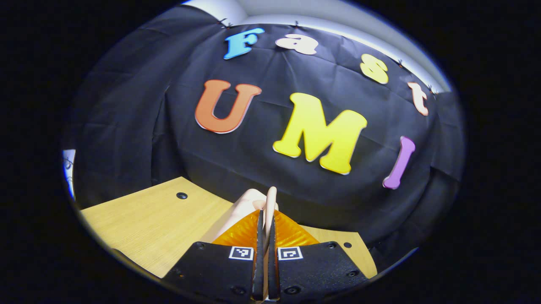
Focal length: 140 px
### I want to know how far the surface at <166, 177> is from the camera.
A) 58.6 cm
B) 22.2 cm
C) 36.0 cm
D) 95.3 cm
A) 58.6 cm

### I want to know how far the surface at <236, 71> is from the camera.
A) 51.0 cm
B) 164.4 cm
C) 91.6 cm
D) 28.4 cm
A) 51.0 cm

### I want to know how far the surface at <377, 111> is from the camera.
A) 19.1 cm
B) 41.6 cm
B) 41.6 cm

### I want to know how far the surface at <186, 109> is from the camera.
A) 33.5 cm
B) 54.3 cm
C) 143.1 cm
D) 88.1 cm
B) 54.3 cm

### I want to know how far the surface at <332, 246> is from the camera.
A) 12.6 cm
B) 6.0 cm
B) 6.0 cm

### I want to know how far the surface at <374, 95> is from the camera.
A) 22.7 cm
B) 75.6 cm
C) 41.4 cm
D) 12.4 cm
C) 41.4 cm

